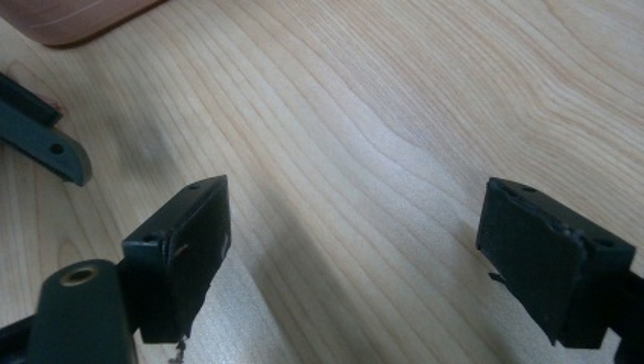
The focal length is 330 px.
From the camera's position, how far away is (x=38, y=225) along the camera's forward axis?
0.417ft

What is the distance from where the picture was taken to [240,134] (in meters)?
0.133

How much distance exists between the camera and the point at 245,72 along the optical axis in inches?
5.77

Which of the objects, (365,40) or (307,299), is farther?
(365,40)

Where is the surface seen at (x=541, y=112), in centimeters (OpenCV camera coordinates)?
(8.1, -2.6, 12.0)

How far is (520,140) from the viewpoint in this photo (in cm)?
11.7

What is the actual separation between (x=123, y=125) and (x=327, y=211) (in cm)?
9.9

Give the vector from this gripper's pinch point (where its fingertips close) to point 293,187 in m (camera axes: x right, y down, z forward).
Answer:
(-0.019, -0.007, 0.008)

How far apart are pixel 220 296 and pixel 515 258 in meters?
0.086

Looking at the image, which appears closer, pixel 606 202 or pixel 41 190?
pixel 606 202

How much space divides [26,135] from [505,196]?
129mm

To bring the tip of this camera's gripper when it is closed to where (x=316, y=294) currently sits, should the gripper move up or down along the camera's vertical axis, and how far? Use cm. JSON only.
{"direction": "down", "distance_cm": 2.7}

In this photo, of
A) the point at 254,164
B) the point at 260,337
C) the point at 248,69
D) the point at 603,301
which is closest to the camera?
the point at 603,301

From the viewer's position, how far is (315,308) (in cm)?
10.2

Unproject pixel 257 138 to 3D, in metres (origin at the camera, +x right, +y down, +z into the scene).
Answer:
(-0.025, -0.018, 0.131)

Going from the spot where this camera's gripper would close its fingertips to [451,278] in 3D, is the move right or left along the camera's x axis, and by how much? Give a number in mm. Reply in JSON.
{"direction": "right", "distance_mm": 31}

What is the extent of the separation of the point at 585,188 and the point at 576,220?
0.054 meters

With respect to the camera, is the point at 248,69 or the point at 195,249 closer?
the point at 195,249

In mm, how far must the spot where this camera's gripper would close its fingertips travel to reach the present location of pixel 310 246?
18

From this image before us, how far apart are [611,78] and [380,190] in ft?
0.321

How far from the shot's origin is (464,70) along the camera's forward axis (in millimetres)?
132

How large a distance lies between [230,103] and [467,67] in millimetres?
99

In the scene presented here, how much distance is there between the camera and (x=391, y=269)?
0.342 ft

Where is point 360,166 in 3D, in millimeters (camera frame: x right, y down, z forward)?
(15, -6, 120)

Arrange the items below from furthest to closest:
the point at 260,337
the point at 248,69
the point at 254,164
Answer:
the point at 248,69 > the point at 254,164 > the point at 260,337

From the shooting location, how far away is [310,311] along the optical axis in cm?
10.2

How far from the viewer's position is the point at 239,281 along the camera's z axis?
0.355 ft
